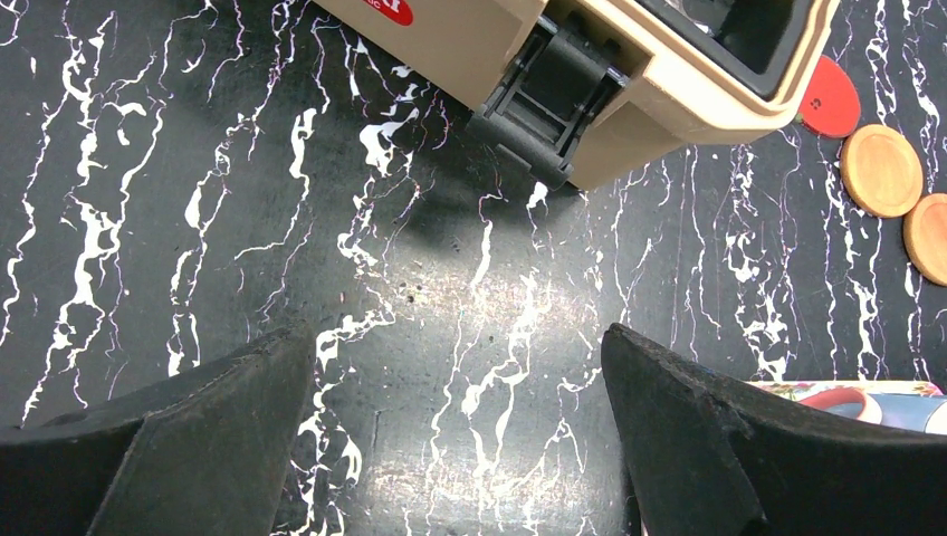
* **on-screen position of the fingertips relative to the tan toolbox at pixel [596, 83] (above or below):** below
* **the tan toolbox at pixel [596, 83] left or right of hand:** right
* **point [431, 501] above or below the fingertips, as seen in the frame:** below
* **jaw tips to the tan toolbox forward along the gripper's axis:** 126 millimetres
